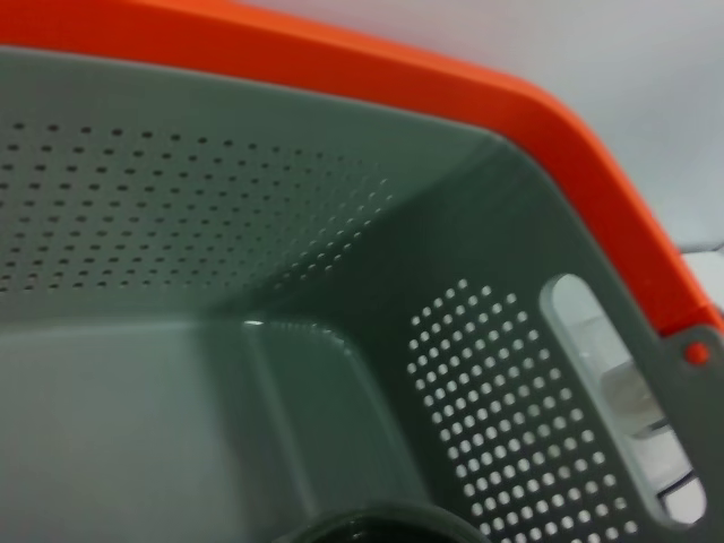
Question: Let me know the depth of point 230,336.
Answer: I'd say 0.376 m.

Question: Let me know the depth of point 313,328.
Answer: I'd say 0.407 m.

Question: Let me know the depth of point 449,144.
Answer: I'd say 0.306 m.

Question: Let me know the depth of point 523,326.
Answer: I'd say 0.329 m.

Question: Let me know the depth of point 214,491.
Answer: I'd say 0.327 m.

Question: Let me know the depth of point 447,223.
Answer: I'd say 0.339 m.

